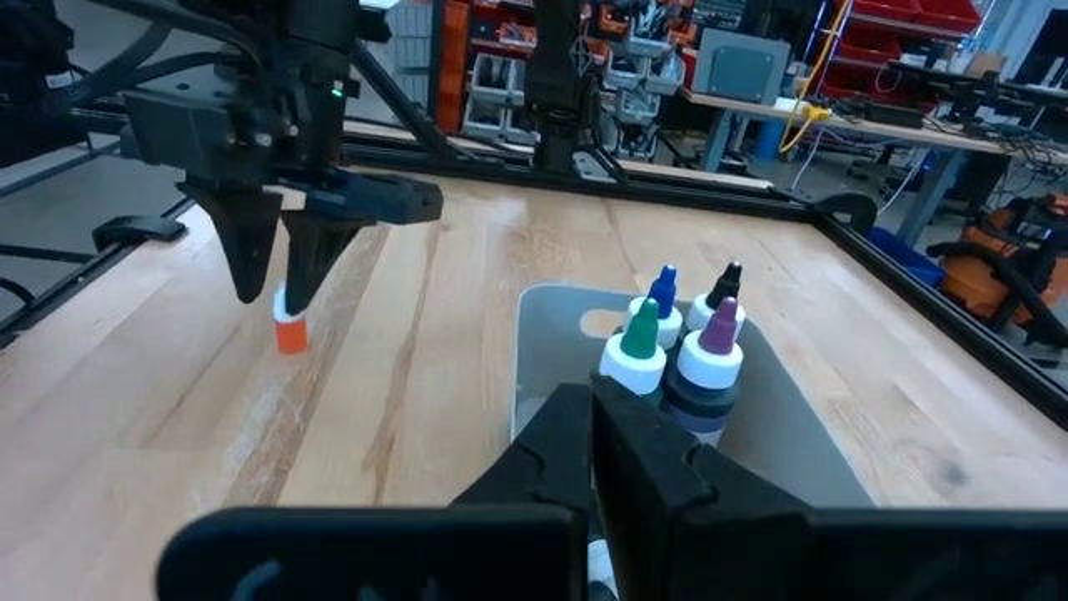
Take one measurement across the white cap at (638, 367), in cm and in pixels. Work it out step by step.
Actual size ≈ 2.7 cm
Edge pixels: (603, 355), (661, 375)
Size in pixels = sqrt((661 - 603)^2 + (375 - 355)^2) = 61 px
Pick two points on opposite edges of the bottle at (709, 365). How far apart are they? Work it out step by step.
Actual size ≈ 2.7 cm
Edge pixels: (679, 353), (736, 377)
Size in pixels = sqrt((736 - 679)^2 + (377 - 353)^2) = 62 px
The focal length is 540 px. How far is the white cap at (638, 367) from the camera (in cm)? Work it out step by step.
Distance from the camera = focal length * actual size / size in pixels = 540 * 2.7 / 61 = 23.9 cm
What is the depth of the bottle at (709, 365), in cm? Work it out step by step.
Distance from the camera = focal length * actual size / size in pixels = 540 * 2.7 / 62 = 23.5 cm
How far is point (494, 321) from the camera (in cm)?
41.5
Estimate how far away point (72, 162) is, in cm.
241.6
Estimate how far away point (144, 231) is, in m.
0.438
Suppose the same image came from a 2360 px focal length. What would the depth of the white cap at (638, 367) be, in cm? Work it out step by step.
Distance from the camera = focal length * actual size / size in pixels = 2360 * 2.7 / 61 = 104.5 cm
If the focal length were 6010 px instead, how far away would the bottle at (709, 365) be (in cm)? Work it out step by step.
Distance from the camera = focal length * actual size / size in pixels = 6010 * 2.7 / 62 = 261.7 cm
